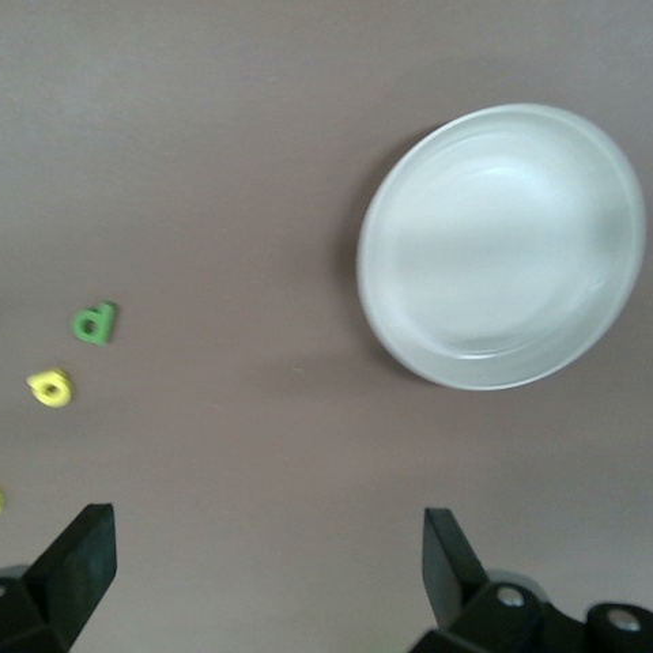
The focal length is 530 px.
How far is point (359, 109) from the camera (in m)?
0.35
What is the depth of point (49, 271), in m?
0.37
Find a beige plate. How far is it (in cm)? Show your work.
Location: (502, 245)
Edge pixels: (375, 332), (627, 163)
Apparent span = √((627 - 375)² + (332 - 163)²) = 303 px
Real span ≈ 20.0 cm
Distance from the camera = focal length · real span / apparent span = 530 · 20.0 / 303 = 35.0 cm
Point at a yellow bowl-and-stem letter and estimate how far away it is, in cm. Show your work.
Location: (49, 388)
Edge pixels: (33, 395), (70, 383)
Apparent span = √((70 - 33)² + (395 - 383)²) = 39 px
Real span ≈ 3.0 cm
Distance from the camera = focal length · real span / apparent span = 530 · 3.0 / 39 = 40.8 cm
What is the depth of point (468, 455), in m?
0.44
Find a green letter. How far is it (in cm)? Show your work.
Location: (94, 323)
Edge pixels: (75, 316), (114, 326)
Apparent span = √((114 - 75)² + (326 - 316)²) = 40 px
Real span ≈ 2.8 cm
Distance from the camera = focal length · real span / apparent span = 530 · 2.8 / 40 = 37.1 cm
